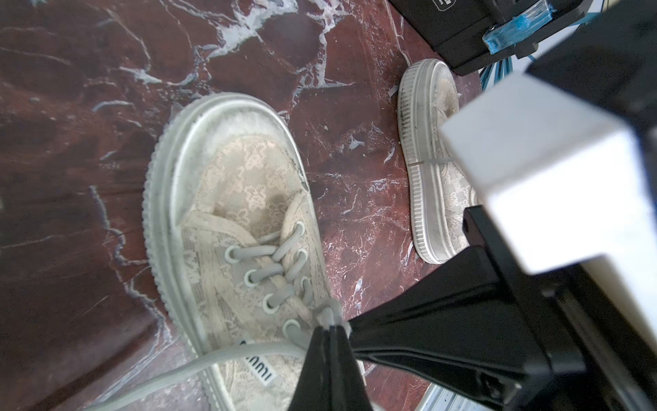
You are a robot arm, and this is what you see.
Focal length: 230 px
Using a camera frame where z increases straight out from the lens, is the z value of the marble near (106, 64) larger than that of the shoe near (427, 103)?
No.

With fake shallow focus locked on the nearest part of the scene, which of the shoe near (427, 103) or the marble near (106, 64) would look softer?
The shoe.

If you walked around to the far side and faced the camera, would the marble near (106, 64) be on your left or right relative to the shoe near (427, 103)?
Right.

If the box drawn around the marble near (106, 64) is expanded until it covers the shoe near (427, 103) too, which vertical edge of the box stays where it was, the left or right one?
Left.

